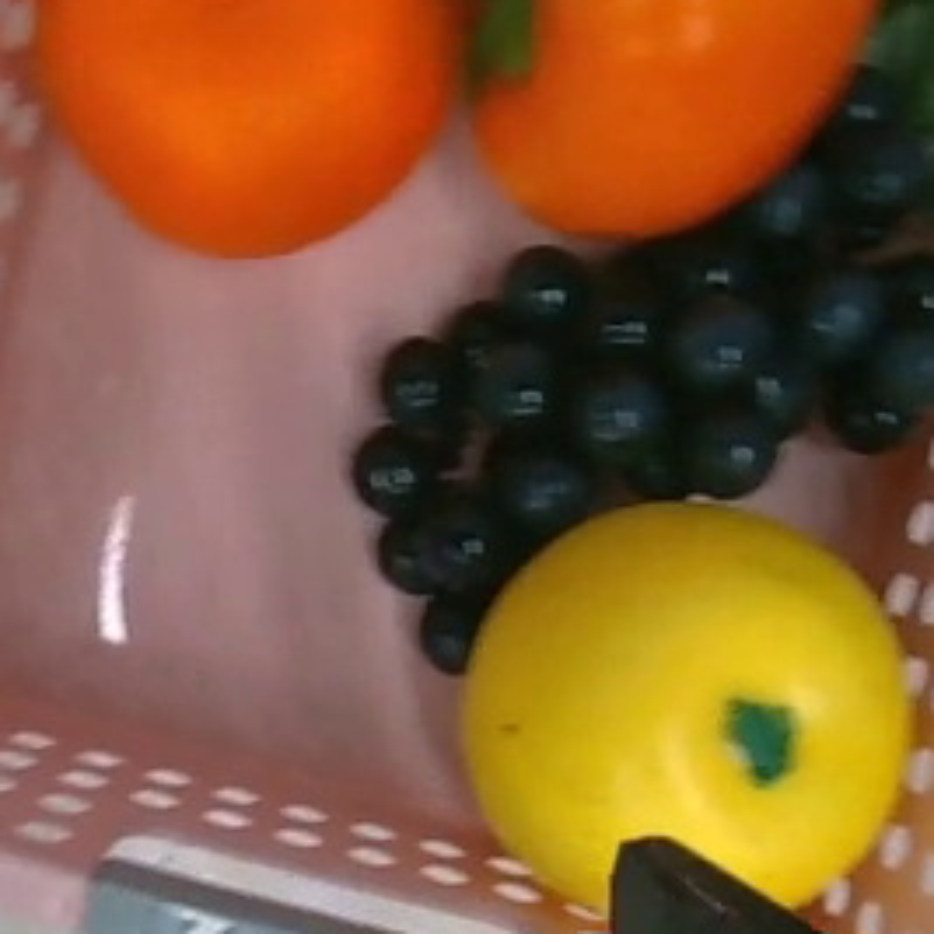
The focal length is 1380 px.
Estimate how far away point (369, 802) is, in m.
0.304
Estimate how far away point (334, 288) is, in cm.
29.1
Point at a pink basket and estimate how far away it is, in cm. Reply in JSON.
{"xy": [92, 641], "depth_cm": 30.5}
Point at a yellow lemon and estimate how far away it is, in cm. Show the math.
Position in the image: (683, 676)
Edge pixels: (466, 709), (906, 701)
Apparent span = sqrt((906 - 466)^2 + (709 - 701)^2) = 440 px
Physical span ≈ 7.6 cm
Depth = focal length * physical span / apparent span = 1380 * 7.6 / 440 = 23.8 cm
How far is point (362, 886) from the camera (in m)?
0.259
